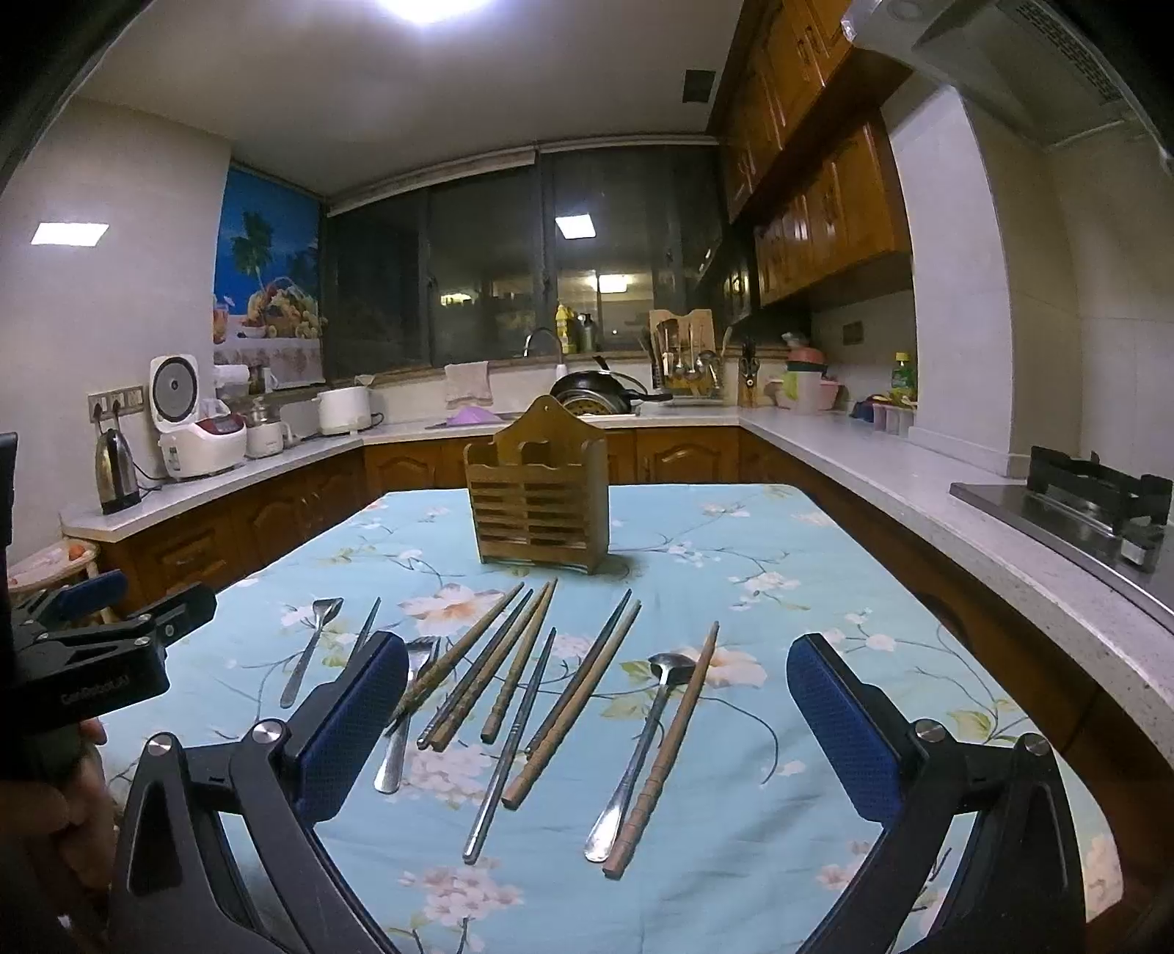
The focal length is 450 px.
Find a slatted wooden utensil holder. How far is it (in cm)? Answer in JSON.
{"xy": [540, 481], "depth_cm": 46.2}
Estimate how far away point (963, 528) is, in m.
0.364
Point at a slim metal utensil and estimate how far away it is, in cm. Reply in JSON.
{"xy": [323, 607], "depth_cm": 39.5}
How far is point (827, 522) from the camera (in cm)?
57.0
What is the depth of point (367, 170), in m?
1.736
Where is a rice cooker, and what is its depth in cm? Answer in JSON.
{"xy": [344, 409], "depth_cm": 176.4}
